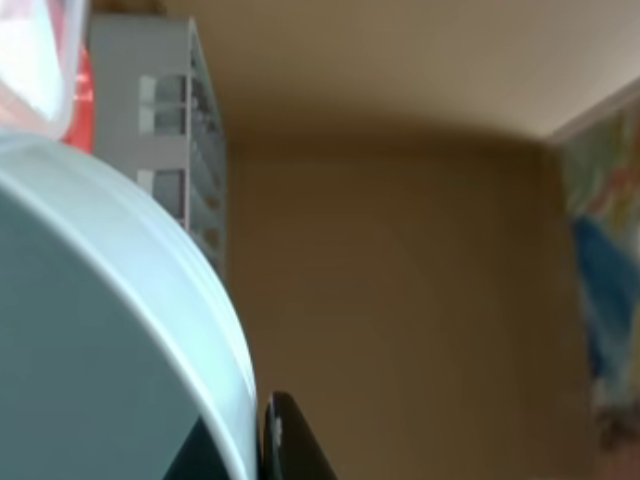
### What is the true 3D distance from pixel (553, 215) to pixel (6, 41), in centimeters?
114.2cm

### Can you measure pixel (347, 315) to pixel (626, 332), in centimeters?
197.6cm

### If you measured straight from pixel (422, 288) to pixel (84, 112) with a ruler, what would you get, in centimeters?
78.6cm

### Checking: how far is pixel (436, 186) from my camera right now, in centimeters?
119.1cm

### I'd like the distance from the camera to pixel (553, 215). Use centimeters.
120.2cm

